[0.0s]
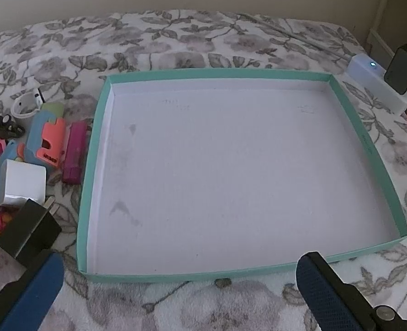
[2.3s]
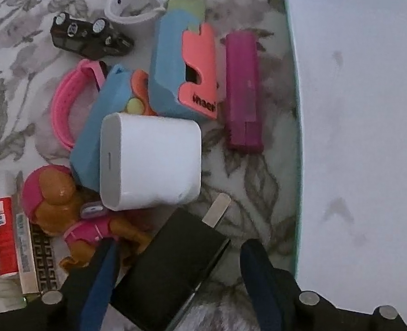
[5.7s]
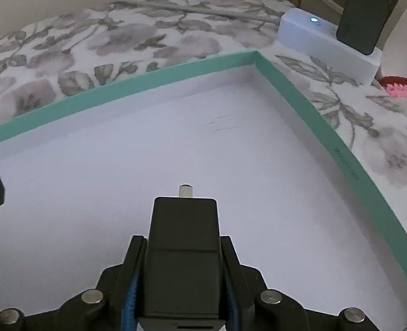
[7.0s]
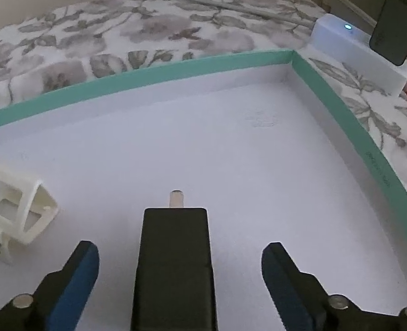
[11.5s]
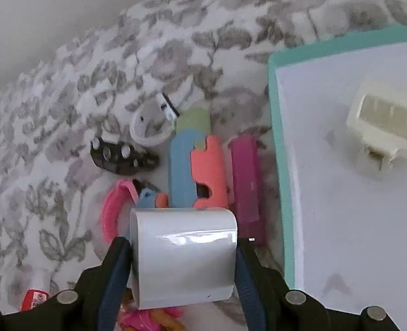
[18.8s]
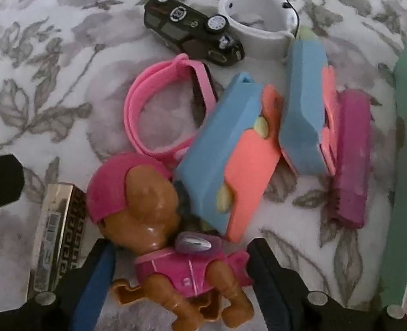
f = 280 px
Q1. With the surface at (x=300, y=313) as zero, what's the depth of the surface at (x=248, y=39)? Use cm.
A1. ~8.0 cm

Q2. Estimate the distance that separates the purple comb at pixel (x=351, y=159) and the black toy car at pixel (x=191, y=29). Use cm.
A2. ~11.1 cm

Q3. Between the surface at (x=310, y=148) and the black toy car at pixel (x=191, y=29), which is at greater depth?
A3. the black toy car at pixel (x=191, y=29)

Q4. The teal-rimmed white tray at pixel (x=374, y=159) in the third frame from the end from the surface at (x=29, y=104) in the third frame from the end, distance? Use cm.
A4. ~22.9 cm

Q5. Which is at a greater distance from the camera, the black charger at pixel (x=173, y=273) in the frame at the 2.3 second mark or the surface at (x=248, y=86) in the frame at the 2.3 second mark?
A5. the surface at (x=248, y=86) in the frame at the 2.3 second mark

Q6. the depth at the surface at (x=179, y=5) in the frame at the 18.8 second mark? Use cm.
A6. ~15.0 cm

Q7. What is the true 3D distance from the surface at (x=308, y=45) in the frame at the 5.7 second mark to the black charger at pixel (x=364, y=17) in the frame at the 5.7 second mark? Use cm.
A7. ~7.1 cm

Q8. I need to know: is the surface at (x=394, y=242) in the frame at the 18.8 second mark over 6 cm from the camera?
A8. yes

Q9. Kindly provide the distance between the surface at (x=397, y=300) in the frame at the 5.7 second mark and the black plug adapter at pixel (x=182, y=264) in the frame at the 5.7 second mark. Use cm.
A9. ~14.1 cm

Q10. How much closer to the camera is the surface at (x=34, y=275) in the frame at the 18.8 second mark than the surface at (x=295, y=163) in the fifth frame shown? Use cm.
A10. 8.3 cm

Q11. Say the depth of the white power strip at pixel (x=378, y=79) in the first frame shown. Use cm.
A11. ~35.2 cm

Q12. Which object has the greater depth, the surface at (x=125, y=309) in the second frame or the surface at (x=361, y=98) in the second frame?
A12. the surface at (x=361, y=98) in the second frame

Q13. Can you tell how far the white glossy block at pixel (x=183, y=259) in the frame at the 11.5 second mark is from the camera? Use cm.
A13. ~10.3 cm

